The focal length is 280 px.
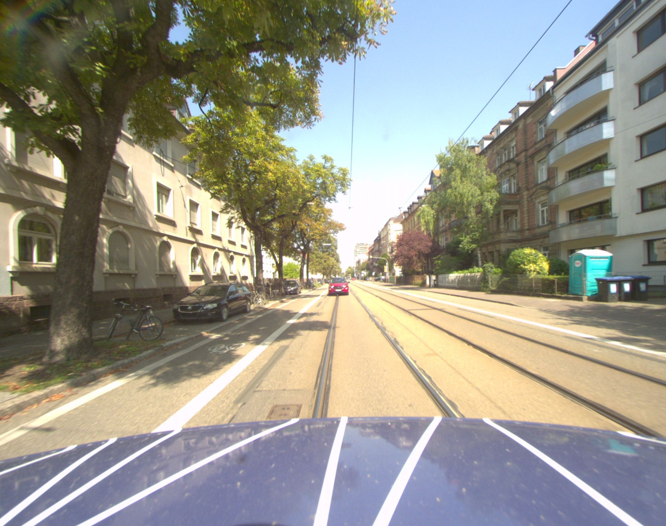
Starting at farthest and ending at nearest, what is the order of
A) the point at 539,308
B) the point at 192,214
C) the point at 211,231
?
the point at 211,231 > the point at 192,214 > the point at 539,308

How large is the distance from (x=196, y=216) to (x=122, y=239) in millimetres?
6764

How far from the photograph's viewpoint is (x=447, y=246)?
123 ft

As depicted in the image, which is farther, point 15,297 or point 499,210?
point 499,210

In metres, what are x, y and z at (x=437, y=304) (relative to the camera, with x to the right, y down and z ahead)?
(5.74, 2.27, 14.80)

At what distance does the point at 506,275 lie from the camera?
20144 mm

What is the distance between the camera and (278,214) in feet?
65.0

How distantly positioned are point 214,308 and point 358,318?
540 cm

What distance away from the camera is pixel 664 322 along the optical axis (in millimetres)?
7584

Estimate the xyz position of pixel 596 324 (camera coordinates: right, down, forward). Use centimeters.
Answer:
(801, 188, 794)

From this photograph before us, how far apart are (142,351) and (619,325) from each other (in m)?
13.1

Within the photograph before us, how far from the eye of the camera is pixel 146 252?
13740 mm

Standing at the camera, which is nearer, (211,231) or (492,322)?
(492,322)

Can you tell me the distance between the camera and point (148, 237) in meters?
14.0

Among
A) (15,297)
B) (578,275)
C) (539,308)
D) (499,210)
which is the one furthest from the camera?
(499,210)

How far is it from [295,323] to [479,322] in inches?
257

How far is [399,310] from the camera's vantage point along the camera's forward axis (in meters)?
12.4

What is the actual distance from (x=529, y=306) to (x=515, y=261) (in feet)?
17.3

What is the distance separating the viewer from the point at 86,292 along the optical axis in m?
5.53

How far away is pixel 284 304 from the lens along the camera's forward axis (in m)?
18.4

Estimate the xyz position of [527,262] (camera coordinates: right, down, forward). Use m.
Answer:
(11.63, -0.01, 16.02)

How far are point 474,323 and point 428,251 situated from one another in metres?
38.5

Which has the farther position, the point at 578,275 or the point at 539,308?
the point at 578,275
